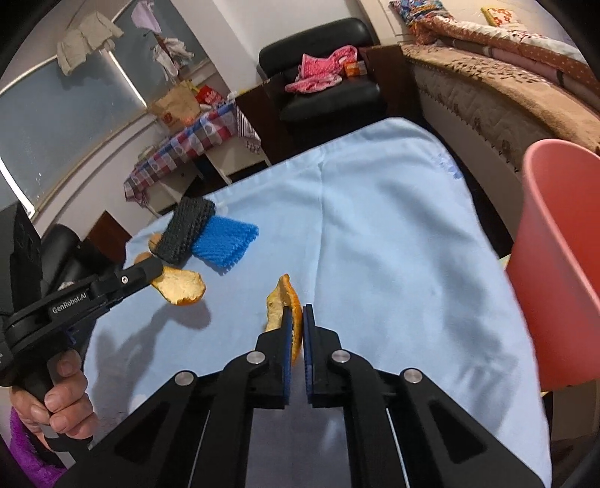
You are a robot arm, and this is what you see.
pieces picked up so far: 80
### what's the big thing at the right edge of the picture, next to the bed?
a pink plastic bin or bucket

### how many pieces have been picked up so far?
80 pieces have been picked up so far.

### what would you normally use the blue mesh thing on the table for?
it looks like a scrubbing pad, which is normally used for cleaning dishes or surfaces.

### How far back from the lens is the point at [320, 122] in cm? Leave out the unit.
104.9

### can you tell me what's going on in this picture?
two black grippers, one of them held by a hand, are each holding a piece of peel over a light blue cloth in a room with a bed and a black chair.

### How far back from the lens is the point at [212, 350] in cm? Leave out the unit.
16.9

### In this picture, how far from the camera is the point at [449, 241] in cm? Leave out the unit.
13.2

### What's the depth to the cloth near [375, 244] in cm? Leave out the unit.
16.6

